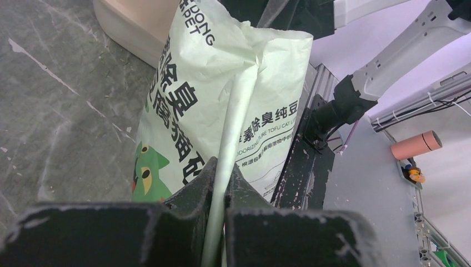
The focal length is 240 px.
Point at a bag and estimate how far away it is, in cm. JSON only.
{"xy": [215, 45], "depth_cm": 15.5}
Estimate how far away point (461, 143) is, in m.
0.88
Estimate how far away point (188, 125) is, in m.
0.16
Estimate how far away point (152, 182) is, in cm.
19.2
